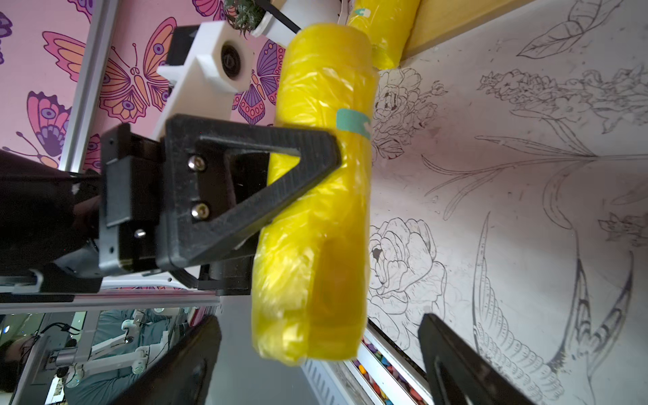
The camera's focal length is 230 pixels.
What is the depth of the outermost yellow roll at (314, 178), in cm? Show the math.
Real span ≈ 13.4 cm
Opposite edges: (306, 357), (322, 24)
Span in pixels = √((322 − 306)² + (357 − 24)²) = 333 px
Depth = focal length × real span ÷ span in pixels = 230 × 13.4 ÷ 333 = 9.3 cm
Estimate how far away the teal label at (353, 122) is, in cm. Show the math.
Real span ≈ 1.7 cm
Opposite edges: (336, 116), (370, 128)
Span in pixels = √((370 − 336)² + (128 − 116)²) = 36 px
Depth = focal length × real span ÷ span in pixels = 230 × 1.7 ÷ 36 = 10.9 cm
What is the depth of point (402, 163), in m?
0.290
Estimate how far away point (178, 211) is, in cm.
9.9
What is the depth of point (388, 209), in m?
0.293
